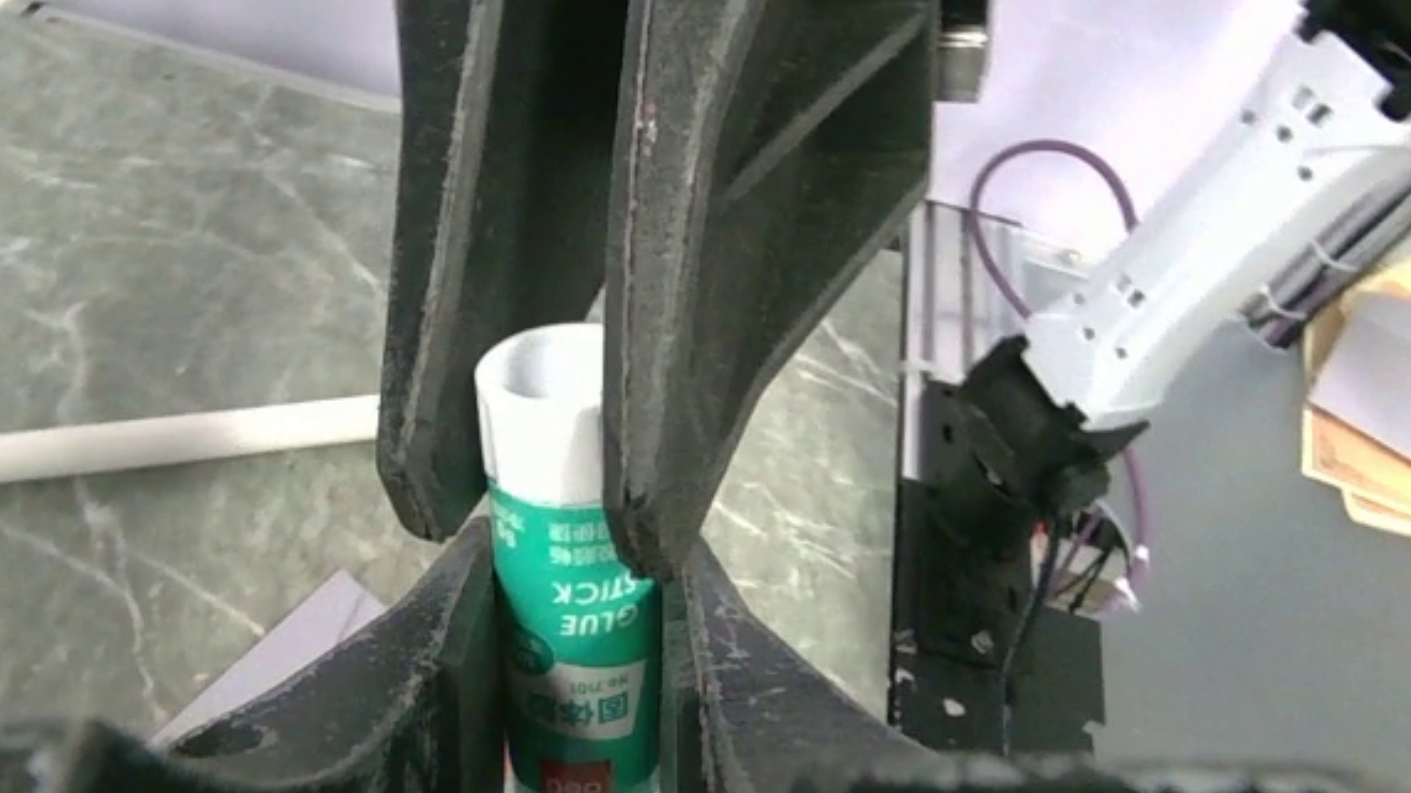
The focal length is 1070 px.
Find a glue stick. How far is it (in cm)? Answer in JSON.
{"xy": [577, 601], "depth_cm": 11.3}
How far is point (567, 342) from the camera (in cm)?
11.3
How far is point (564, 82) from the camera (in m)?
0.12
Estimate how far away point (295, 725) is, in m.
0.08
